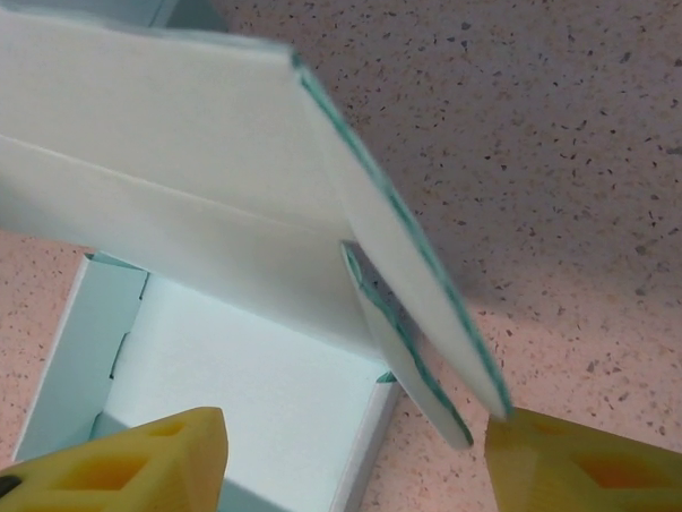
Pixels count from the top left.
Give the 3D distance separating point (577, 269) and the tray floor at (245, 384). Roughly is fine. It's about 16 cm.
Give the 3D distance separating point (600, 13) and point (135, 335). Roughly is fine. It's about 28 cm.
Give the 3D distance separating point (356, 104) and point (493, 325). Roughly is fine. It's about 13 cm.
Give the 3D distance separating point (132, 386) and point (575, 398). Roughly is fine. It's about 22 cm.
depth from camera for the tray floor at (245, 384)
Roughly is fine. About 22 cm.
